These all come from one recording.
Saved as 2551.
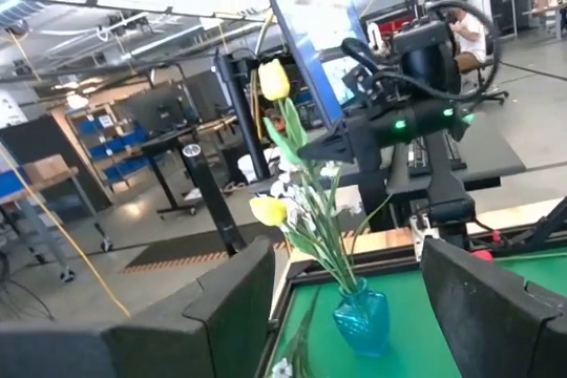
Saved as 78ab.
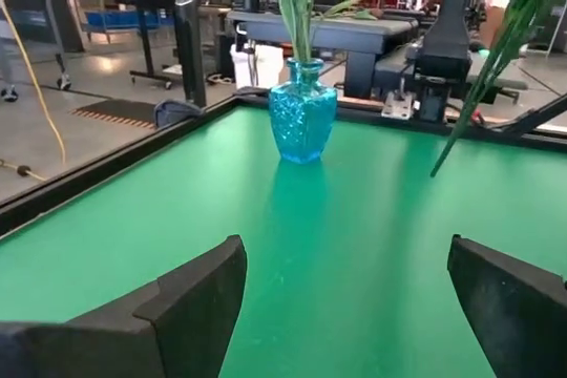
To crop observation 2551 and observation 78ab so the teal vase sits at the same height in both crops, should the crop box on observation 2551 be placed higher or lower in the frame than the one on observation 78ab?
Lower
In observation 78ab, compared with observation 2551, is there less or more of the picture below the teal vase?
More
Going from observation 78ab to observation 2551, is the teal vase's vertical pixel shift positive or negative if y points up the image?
Negative
